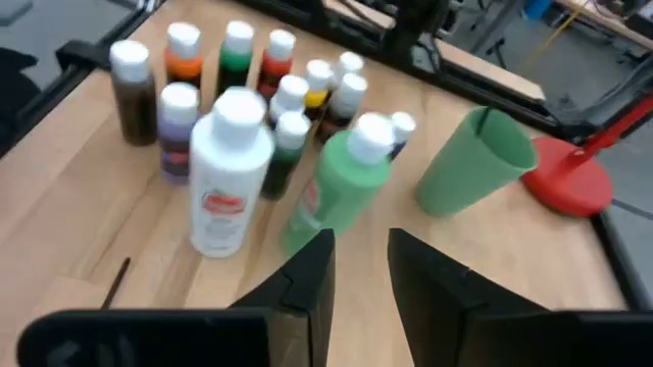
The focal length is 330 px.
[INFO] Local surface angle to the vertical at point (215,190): 0 degrees
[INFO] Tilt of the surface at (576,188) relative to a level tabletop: 8 degrees
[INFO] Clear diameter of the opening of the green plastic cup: 2.9 in
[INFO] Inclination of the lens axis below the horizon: 50 degrees
